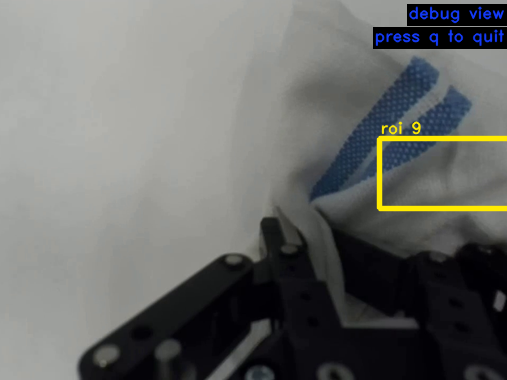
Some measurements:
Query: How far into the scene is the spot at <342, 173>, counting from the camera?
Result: Approx. 15.5 centimeters.
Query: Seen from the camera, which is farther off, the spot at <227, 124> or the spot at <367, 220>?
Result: The spot at <227, 124>.
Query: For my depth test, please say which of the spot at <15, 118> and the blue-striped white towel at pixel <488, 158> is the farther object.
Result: The spot at <15, 118>.
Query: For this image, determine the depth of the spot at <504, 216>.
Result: Approx. 13.2 centimeters.
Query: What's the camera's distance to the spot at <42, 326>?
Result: Approx. 24.9 centimeters.
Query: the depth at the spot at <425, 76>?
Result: Approx. 14.1 centimeters.
